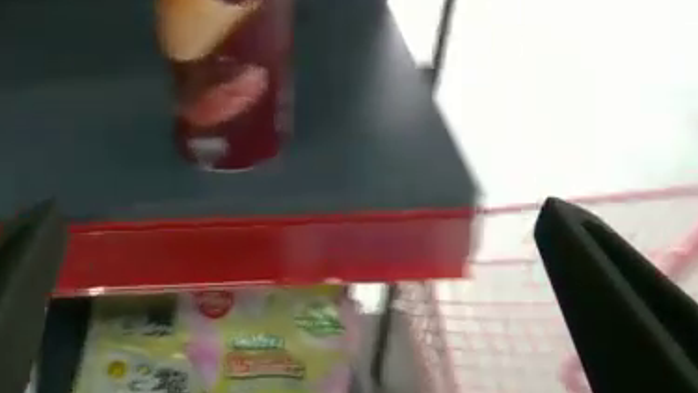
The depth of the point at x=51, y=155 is 33 cm.
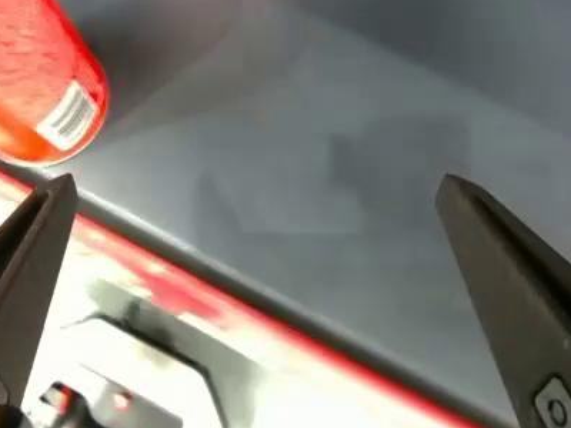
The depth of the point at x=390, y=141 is 24 cm.
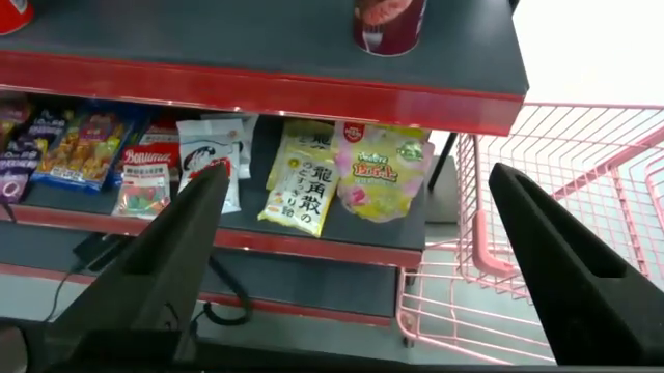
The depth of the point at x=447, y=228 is 119 cm.
